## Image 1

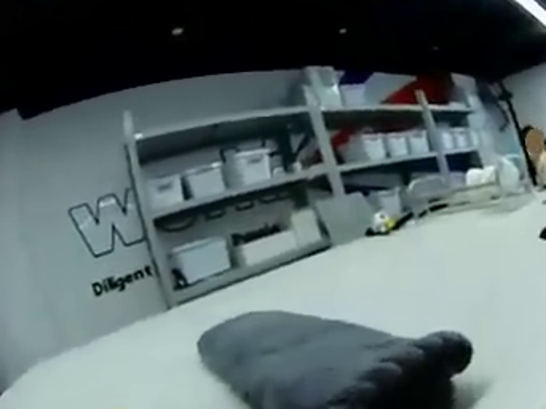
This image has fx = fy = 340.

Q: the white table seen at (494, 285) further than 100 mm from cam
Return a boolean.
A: True
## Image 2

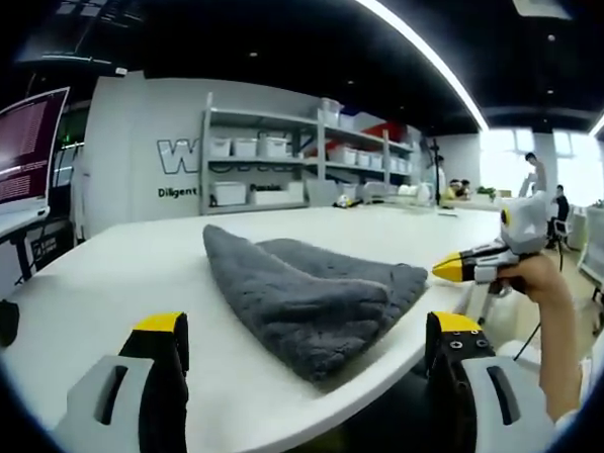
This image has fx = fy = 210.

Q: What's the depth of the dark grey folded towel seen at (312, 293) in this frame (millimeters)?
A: 181 mm
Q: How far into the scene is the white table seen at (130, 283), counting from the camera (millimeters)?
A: 251 mm
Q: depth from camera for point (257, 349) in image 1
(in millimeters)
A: 287 mm
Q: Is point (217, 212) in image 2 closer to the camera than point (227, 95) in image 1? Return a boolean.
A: True
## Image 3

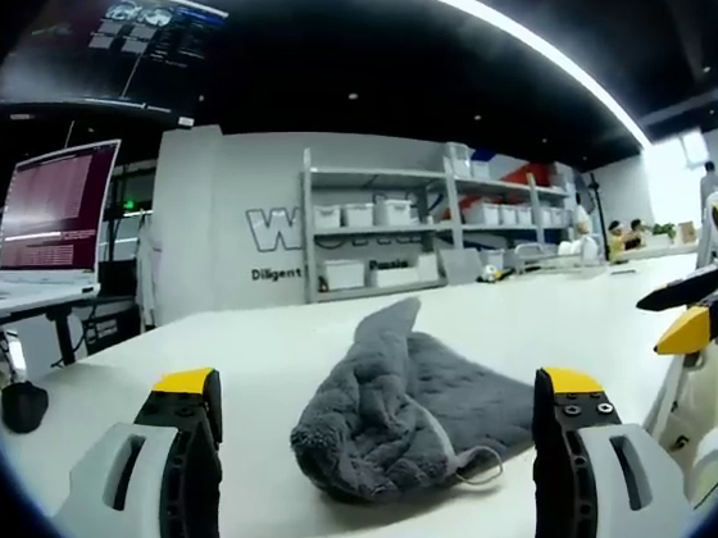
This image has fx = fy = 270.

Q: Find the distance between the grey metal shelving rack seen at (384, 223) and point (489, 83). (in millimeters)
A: 2082 mm
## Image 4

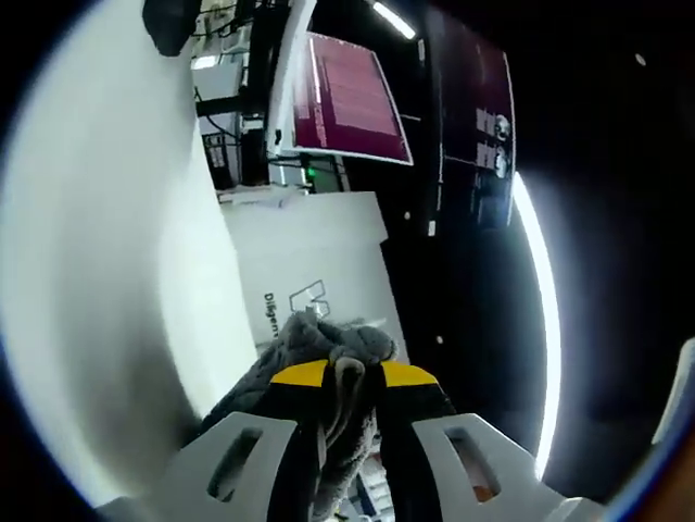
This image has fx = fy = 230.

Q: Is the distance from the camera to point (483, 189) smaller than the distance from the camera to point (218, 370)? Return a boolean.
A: False
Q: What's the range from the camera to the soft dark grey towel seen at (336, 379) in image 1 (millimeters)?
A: 161 mm
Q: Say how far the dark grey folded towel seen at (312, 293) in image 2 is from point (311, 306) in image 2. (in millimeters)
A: 21 mm
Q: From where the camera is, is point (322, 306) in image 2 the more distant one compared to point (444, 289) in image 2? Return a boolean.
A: False
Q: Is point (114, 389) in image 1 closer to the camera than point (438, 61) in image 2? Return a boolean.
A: True
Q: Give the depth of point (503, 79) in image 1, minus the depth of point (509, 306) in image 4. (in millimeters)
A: 3094 mm
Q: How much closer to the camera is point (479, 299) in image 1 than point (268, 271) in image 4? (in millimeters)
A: 2336 mm
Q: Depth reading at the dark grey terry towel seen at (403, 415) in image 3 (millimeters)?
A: 158 mm
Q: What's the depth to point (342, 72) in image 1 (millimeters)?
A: 3978 mm
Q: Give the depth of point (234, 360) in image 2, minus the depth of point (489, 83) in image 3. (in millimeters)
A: -2154 mm
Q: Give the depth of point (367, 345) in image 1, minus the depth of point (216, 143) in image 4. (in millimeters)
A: -1408 mm
